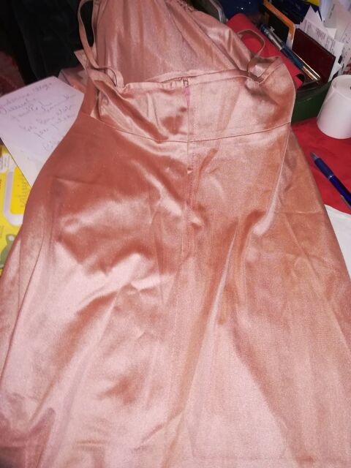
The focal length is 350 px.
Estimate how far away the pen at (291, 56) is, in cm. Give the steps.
Edges: (263, 24), (315, 81)
Real size parallel to the image plane ≈ 12.8 cm
Apparent size = √((315 − 263)² + (81 − 24)²) = 77 px
Depth = focal length × real size / apparent size = 350 × 12.8 / 77 = 58.2 cm
